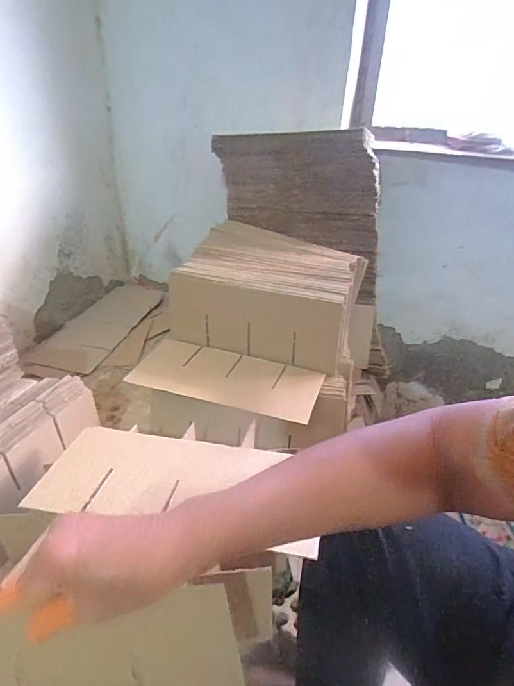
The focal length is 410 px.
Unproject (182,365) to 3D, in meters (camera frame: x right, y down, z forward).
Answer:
(-0.128, 0.038, 0.715)

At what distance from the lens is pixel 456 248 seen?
0.911 m

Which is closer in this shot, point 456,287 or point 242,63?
point 242,63

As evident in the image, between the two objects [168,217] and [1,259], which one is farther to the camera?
[168,217]

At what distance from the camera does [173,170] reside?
1.081 meters

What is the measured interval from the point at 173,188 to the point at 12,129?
37.8 centimetres

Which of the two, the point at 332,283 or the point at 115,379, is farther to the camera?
the point at 115,379

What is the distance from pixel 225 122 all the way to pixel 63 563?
1.165 meters

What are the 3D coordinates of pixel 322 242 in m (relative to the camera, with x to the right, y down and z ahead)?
(0.135, -0.210, 0.861)

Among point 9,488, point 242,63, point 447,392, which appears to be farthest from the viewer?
point 447,392

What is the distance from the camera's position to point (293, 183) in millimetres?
843

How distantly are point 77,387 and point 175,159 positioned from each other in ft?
2.251

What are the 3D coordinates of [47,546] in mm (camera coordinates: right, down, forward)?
(-126, 122, 249)

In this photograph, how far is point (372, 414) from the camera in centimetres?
101.5

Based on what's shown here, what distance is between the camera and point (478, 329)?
97.6 centimetres

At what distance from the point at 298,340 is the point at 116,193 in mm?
745

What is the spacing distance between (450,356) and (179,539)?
925mm

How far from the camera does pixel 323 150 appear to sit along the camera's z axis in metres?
0.793

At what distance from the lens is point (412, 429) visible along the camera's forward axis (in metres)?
0.312

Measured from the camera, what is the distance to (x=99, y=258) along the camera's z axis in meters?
1.143

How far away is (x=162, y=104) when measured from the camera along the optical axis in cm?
114.1

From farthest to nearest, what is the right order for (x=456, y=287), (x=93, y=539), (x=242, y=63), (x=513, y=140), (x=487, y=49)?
(x=456, y=287) > (x=242, y=63) > (x=513, y=140) > (x=487, y=49) > (x=93, y=539)

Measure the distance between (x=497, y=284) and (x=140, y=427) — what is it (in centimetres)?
82.0
